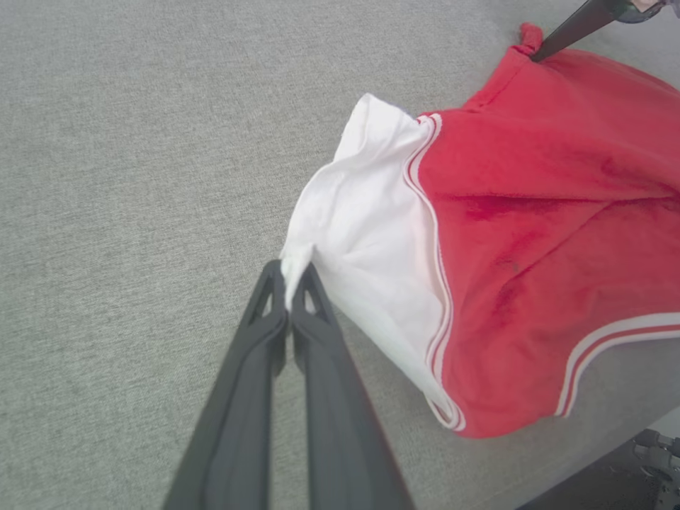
What's the camera depth reading for the surface at 488,460? In inches, please.

7.6 in.

How far back from the lens is the surface at 508,303? In inches, please.

8.1 in.

distance from camera to the surface at 434,487? In inches, please.

7.2 in.

From this vantage point, how far off is the surface at 562,81? In inches, please.

11.4 in.

